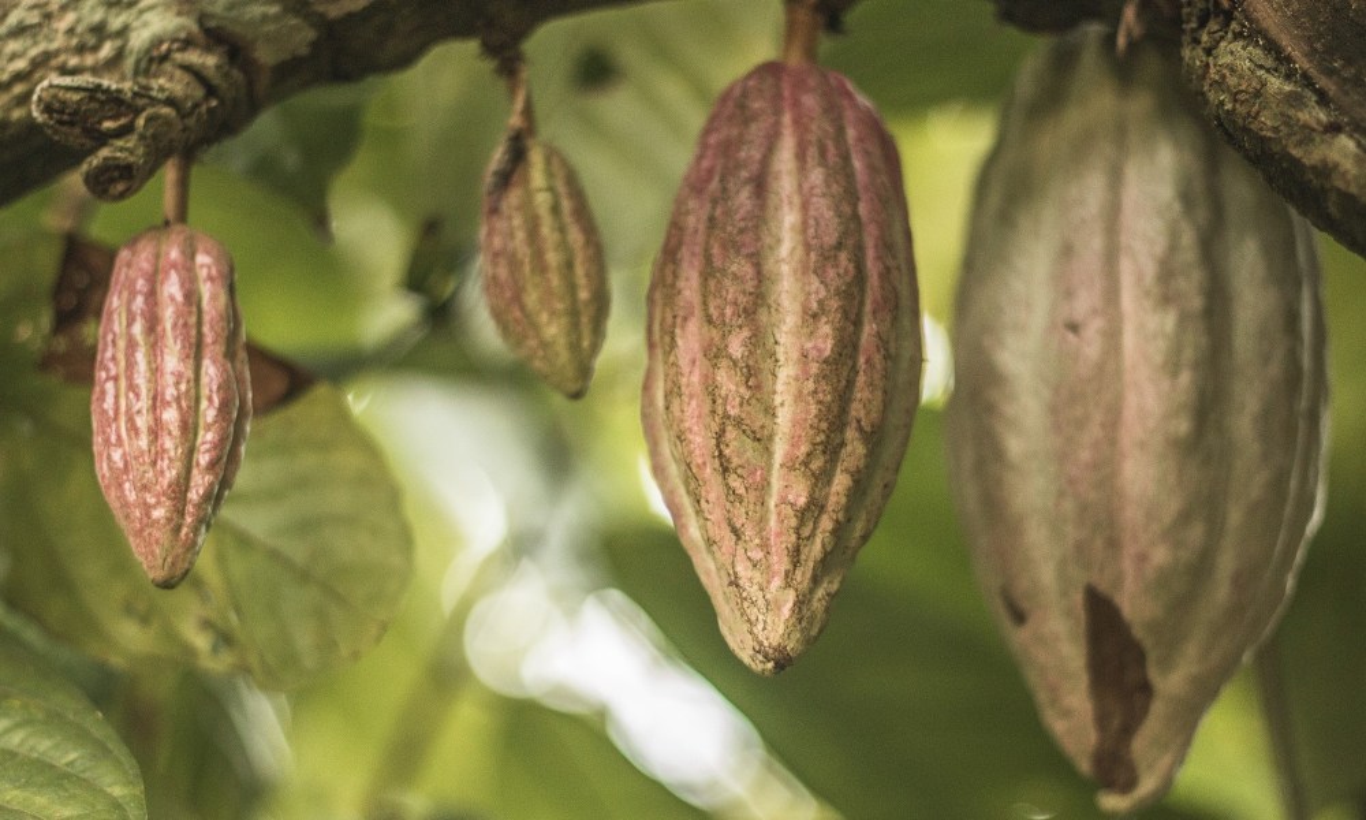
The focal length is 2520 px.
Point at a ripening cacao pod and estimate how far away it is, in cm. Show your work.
Position in the image: (782, 350)
Edges: (761, 670), (798, 67)
Span in pixels = sqrt((798 - 761)^2 + (670 - 67)^2) = 604 px
Real span: about 16.0 cm
Depth = focal length * real span / span in pixels = 2520 * 16.0 / 604 = 66.8 cm
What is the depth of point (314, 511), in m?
0.89
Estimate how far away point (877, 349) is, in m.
0.67
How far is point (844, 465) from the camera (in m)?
0.66
